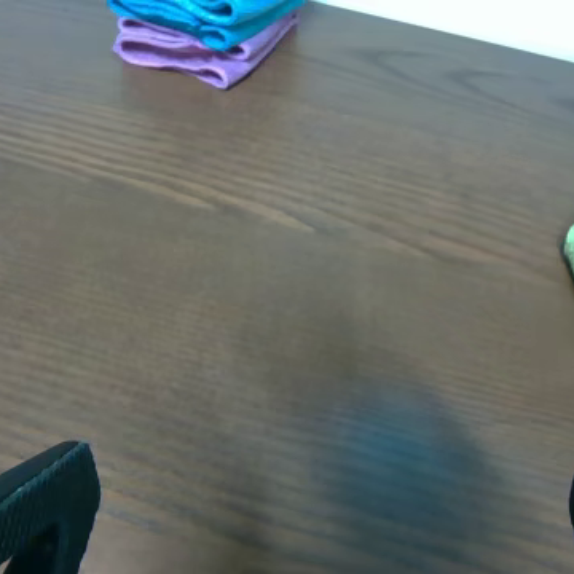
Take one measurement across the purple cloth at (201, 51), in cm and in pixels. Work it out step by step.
Actual size ≈ 12.6 cm
Opposite edges: (118, 55), (271, 49)
Size in the image = √((271 − 118)² + (55 − 49)²) = 153 px
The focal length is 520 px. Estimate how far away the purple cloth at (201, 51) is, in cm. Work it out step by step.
Depth = focal length × actual size / size in the image = 520 × 12.6 / 153 = 42.8 cm
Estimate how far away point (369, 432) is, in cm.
23.8
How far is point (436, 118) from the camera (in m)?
0.43
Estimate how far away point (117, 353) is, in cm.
24.5
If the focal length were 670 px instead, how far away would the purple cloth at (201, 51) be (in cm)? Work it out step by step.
Depth = focal length × actual size / size in the image = 670 × 12.6 / 153 = 55.2 cm
